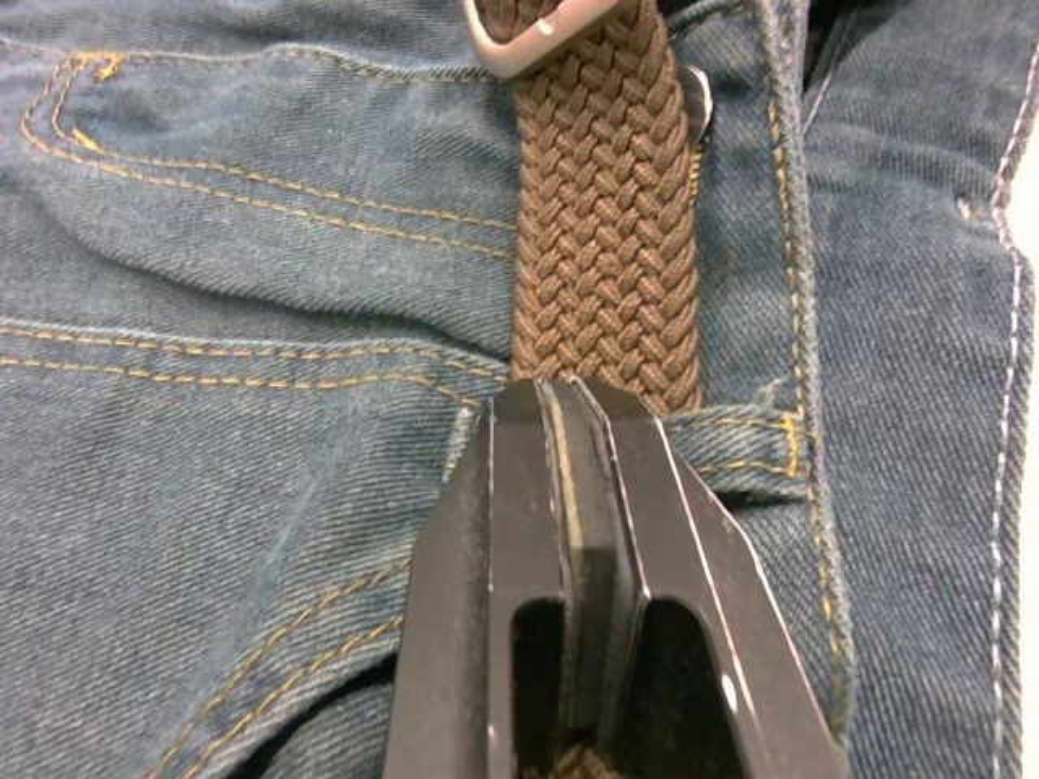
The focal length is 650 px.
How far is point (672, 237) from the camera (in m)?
0.095
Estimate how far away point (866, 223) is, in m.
0.110
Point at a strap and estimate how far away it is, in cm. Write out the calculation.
Pixel: (607, 279)
Opposite edges: (520, 212), (690, 205)
Size in pixels = sqrt((690 - 520)**2 + (212 - 205)**2) = 170 px
True size ~ 2.7 cm
Depth = focal length * true size / size in pixels = 650 * 2.7 / 170 = 10.3 cm
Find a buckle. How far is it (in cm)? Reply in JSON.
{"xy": [536, 49], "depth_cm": 10.2}
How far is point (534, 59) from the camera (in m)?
0.103
